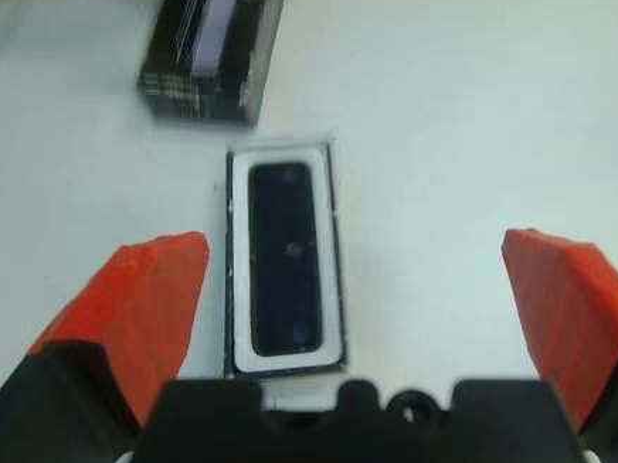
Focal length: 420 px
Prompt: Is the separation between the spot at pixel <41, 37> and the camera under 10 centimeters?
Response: No.

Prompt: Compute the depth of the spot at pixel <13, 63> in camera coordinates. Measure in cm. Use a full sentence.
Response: The spot at pixel <13, 63> lies at roughly 26.3 centimeters from the camera.

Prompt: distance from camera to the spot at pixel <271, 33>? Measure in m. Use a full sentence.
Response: The estimated depth of the spot at pixel <271, 33> from the camera is 0.250 meters.

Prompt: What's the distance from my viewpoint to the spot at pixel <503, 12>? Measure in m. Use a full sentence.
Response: Relative to the camera, the spot at pixel <503, 12> sits at a depth of 0.259 meters.

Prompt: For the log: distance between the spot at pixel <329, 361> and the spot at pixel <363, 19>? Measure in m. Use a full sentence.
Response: The real-world distance between the spot at pixel <329, 361> and the spot at pixel <363, 19> is approximately 0.205 meters.

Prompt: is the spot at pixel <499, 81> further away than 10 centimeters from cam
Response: Yes.

